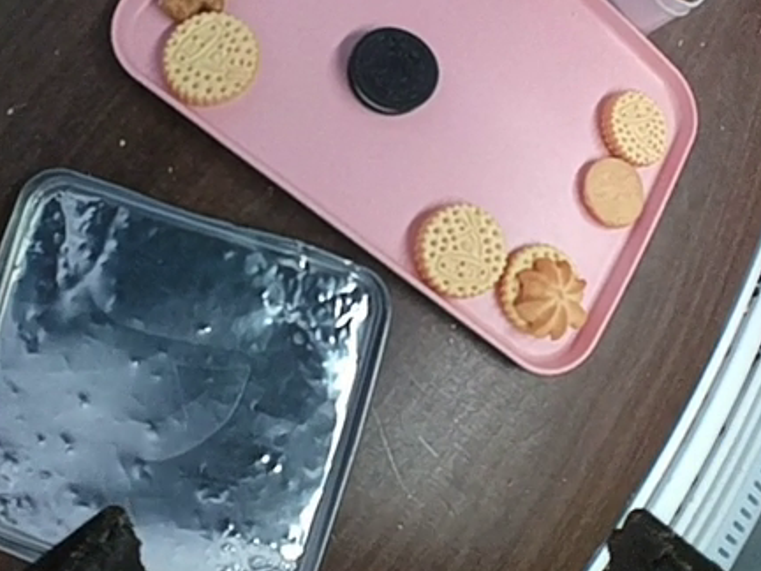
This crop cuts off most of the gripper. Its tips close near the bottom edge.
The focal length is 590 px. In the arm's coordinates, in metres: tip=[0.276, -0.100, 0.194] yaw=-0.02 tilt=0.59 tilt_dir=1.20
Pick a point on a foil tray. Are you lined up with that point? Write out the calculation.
Foil tray: pixel (162, 385)
Going straight down, the gripper lands at: (287, 402)
Error right in the picture ≈ -0.059 m
Error up in the picture ≈ 0.008 m
Picture right, in the arm's axes = (cos(yaw), sin(yaw)) = (cos(-0.02), sin(-0.02)) = (1.000, -0.020)
Picture up, in the arm's axes = (-sin(yaw), cos(yaw)) = (0.020, 1.000)
Move = error right × picture right + error up × picture up = -0.059 × (1.000, -0.020) + 0.008 × (0.020, 1.000) = (-0.059, 0.009) m
Goal = tip + move = (0.276, -0.100) + (-0.059, 0.009) = (0.217, -0.091) m
Length of the move = √((-0.059)² + 0.009²) = 0.060 m
Lined up (within 0.02 m)? 0.060 ≥ 0.02, so no
